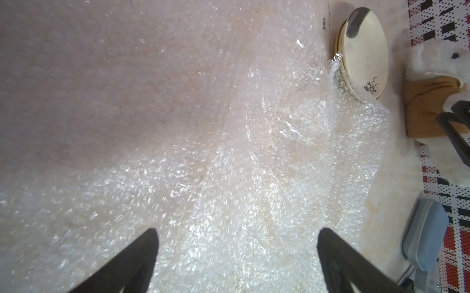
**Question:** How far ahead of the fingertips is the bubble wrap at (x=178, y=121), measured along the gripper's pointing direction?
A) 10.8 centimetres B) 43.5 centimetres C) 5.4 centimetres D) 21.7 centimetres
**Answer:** A

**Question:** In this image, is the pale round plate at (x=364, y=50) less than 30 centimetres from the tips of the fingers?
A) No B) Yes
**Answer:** A

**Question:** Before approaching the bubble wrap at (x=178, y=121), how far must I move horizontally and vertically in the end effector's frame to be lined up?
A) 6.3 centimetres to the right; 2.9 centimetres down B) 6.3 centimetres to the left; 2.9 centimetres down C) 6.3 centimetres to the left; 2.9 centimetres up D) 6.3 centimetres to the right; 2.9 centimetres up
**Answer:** C

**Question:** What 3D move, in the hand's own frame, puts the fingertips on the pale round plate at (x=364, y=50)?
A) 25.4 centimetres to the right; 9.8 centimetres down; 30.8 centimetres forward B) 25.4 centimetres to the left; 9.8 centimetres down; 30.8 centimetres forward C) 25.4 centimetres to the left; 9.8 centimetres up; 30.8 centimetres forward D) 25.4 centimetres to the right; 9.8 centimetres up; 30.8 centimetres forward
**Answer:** D

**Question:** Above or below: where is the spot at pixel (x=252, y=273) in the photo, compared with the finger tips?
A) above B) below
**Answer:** B

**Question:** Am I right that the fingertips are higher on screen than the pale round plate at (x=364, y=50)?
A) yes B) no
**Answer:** B

